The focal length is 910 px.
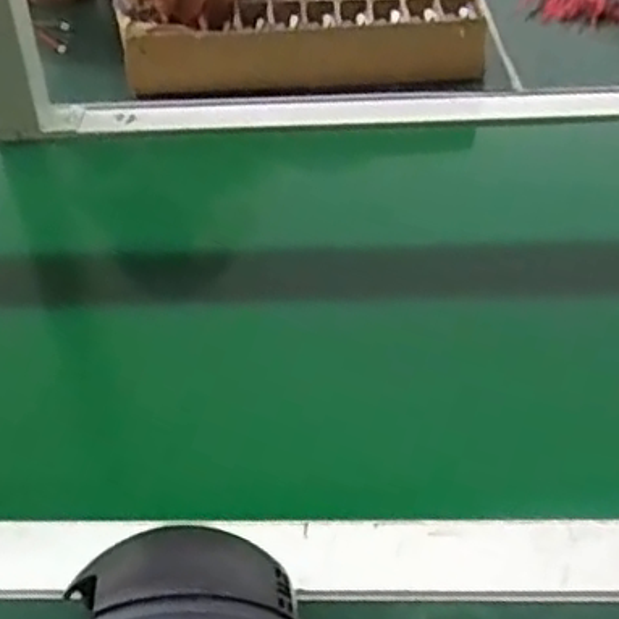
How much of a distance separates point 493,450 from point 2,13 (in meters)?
0.60

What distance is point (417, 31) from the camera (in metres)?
0.78

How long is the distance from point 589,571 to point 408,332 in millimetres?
530

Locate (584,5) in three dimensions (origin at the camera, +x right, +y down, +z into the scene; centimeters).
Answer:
(26.0, -28.7, 91.0)

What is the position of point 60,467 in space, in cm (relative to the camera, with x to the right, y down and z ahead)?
(-23.2, 14.7, 82.9)

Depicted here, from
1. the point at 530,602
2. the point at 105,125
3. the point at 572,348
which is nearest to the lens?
the point at 530,602

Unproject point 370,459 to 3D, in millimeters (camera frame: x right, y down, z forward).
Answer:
(63, 155, 934)

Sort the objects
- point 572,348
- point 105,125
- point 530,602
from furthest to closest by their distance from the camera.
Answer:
point 572,348
point 105,125
point 530,602

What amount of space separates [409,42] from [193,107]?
18.8cm

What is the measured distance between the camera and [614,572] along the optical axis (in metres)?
0.40

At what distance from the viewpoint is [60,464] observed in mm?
829

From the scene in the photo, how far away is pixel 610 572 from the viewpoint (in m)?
0.40

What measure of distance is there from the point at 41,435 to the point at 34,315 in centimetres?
11.3

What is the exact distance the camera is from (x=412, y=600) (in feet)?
1.28

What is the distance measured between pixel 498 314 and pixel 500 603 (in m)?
0.56

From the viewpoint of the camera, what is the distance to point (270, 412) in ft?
3.02

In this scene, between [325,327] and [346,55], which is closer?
[346,55]

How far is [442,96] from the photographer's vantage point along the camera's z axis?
0.79 meters

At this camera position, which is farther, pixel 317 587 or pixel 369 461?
pixel 369 461

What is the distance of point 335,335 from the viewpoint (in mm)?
920

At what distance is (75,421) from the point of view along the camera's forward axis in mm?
833

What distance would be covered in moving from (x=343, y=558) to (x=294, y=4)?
0.56 metres

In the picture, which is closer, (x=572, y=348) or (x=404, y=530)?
(x=404, y=530)
